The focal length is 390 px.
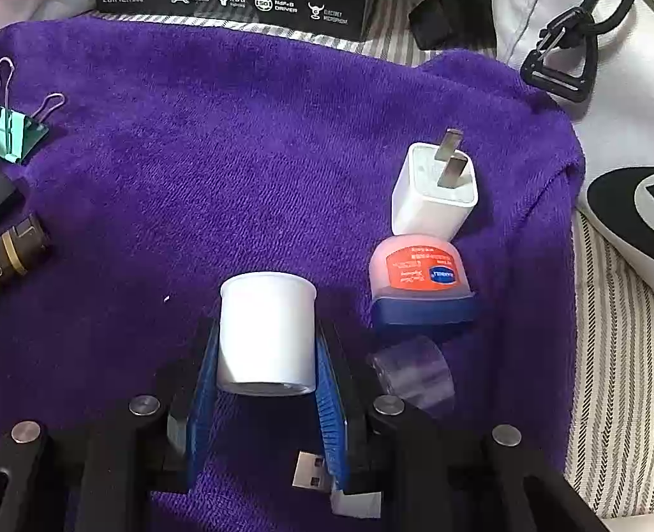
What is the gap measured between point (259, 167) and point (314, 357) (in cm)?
8.9

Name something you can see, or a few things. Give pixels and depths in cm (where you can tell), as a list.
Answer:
- white charger plug [434,193]: 13.0 cm
- red-and-blue Vaseline jar [422,285]: 12.1 cm
- clear cap [412,372]
- white Nike bag [642,65]
- towel [195,154]: 16.0 cm
- USB stick [323,483]: 9.9 cm

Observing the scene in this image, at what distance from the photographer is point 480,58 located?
0.156 m

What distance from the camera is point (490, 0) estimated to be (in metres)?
0.203

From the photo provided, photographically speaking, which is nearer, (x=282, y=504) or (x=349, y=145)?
(x=282, y=504)

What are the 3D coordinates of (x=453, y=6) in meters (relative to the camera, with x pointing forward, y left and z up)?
(0.213, -0.093, 0.170)

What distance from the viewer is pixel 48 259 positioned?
0.130 metres

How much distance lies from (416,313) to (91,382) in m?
0.110

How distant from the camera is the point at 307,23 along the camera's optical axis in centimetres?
21.6

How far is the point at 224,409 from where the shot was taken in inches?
4.60

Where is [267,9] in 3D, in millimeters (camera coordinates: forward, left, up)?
(211, 33, 164)

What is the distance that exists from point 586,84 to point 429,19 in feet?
0.478

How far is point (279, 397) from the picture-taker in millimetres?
121

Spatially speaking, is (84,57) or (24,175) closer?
(24,175)

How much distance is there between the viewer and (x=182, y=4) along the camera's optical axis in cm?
21.3

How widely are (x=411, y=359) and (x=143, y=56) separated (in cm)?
18.6

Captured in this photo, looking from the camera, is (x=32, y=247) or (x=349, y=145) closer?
(x=32, y=247)

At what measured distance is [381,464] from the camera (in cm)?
7.3
